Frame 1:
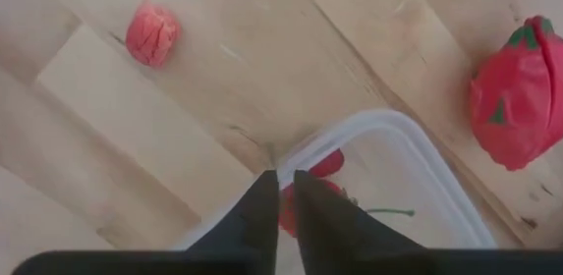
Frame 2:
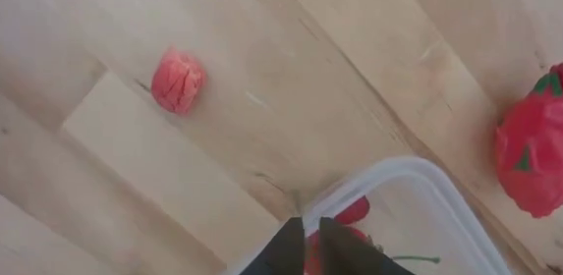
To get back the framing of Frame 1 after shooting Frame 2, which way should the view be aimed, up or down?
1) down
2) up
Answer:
1
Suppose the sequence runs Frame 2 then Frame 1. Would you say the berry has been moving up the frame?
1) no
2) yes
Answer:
2
